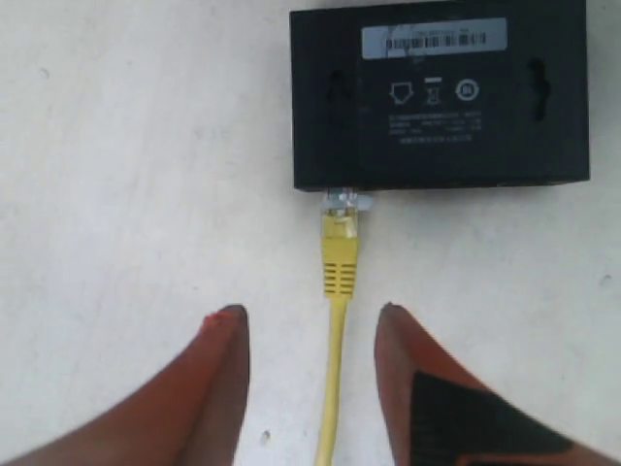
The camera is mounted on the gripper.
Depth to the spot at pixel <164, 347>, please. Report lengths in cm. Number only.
16.9
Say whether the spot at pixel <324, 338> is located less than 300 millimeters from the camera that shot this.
Yes.
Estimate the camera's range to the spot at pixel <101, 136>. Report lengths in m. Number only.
0.172
